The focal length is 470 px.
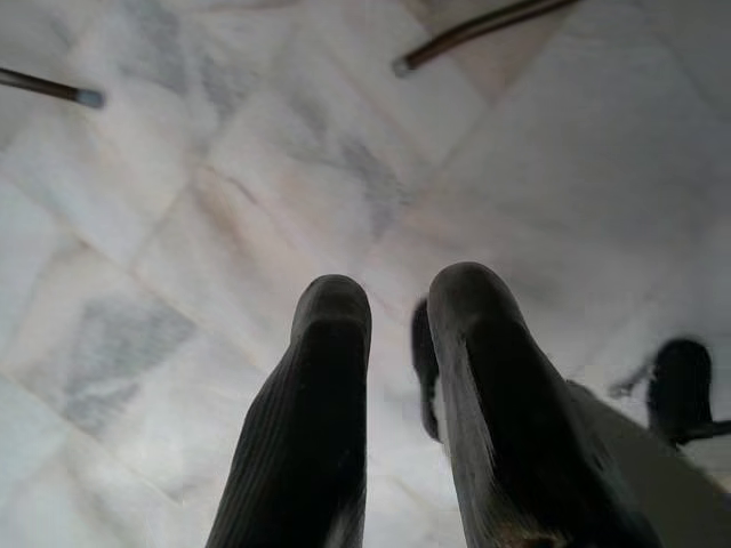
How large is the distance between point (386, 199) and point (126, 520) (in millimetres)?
628

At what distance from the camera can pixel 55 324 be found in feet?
2.320

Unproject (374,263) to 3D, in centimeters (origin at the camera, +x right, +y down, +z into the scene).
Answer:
(0.8, -1.3, 65.2)

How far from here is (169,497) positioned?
70.3 centimetres

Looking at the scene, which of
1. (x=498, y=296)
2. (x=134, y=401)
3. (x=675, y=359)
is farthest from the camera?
(x=134, y=401)

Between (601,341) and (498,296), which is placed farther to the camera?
(601,341)

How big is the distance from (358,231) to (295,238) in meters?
0.090

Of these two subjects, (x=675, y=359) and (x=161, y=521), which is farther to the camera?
(x=161, y=521)

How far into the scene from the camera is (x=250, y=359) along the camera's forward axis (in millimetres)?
676

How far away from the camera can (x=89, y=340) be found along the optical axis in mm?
702

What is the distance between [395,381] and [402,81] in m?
0.418

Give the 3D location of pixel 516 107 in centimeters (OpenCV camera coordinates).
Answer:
(20.2, -22.5, 63.4)

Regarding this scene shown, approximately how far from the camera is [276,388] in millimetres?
64

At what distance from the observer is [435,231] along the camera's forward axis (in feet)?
2.102

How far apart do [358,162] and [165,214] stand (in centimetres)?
29.3

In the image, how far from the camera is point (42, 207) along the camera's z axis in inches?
27.72

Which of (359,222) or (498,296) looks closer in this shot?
(498,296)

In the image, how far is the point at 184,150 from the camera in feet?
2.207

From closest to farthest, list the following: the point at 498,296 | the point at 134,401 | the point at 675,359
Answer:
1. the point at 498,296
2. the point at 675,359
3. the point at 134,401

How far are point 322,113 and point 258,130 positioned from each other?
0.095m

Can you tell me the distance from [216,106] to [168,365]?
385mm

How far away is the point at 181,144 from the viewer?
2.207 feet

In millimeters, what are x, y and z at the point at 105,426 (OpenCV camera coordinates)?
(-401, 235, 706)
